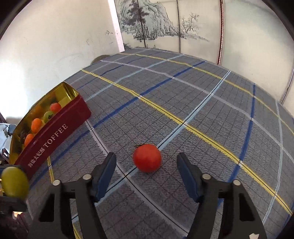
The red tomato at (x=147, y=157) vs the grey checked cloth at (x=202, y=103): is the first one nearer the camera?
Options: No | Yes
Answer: Yes
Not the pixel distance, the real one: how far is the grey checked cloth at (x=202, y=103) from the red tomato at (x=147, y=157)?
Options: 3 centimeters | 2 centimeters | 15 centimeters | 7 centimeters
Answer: 15 centimeters
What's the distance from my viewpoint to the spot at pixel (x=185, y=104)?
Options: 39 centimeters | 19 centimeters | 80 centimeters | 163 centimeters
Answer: 19 centimeters
